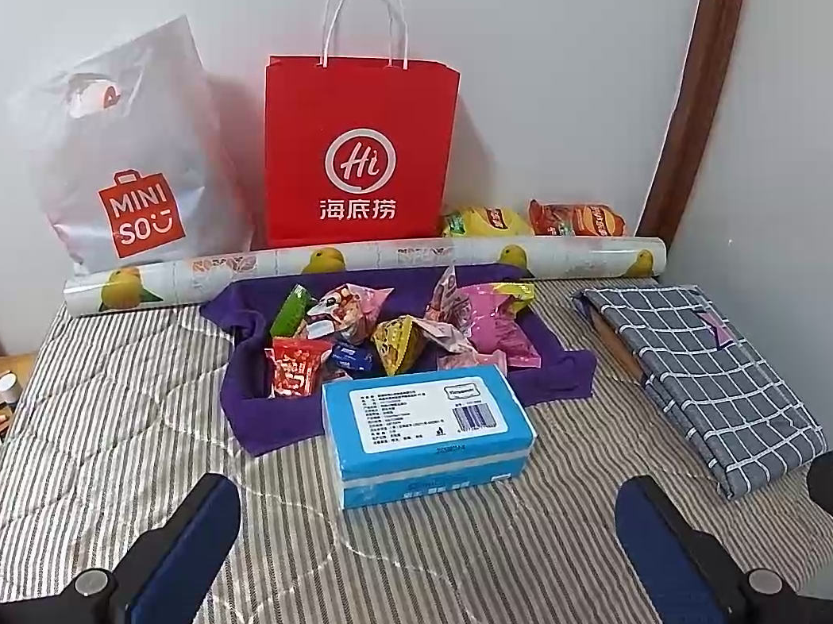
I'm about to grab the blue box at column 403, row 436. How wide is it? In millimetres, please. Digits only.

98

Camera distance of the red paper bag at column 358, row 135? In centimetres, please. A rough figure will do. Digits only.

52

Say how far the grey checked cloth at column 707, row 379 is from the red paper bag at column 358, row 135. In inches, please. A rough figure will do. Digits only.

20

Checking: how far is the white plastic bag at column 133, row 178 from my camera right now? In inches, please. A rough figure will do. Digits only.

17

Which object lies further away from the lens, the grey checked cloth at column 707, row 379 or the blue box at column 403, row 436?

grey checked cloth

